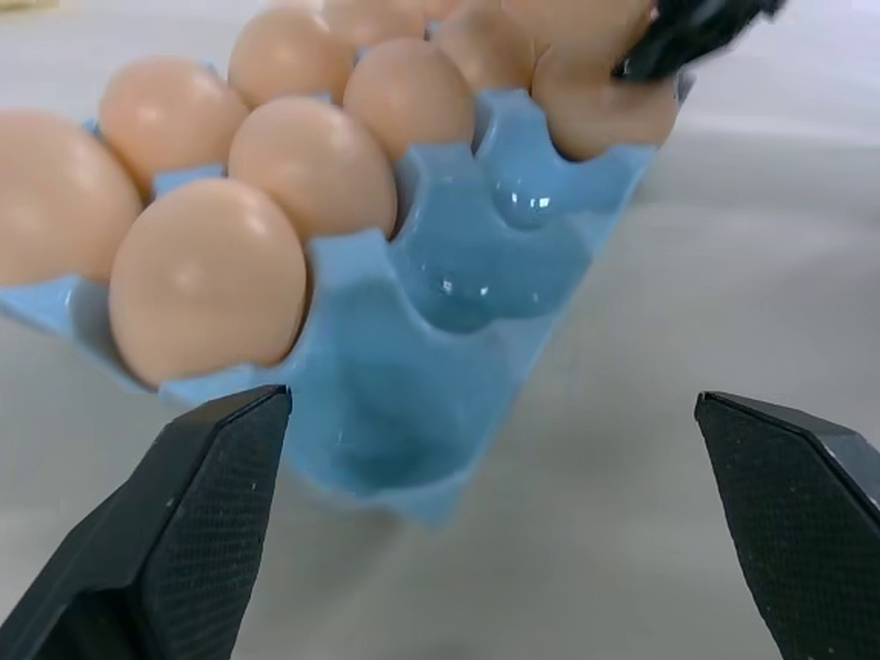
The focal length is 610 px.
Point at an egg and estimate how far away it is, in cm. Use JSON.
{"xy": [210, 273], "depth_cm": 12.4}
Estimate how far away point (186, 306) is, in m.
0.124
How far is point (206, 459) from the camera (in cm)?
6.9
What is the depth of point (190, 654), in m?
0.063
